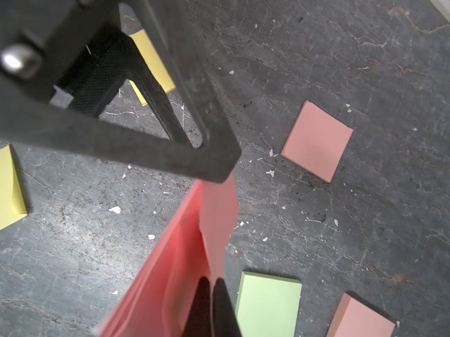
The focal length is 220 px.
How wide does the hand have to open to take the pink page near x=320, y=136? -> The width of the pink page near x=320, y=136 is 8 cm.
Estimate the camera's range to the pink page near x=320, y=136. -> Measured from the camera, the pink page near x=320, y=136 is 29 cm away.
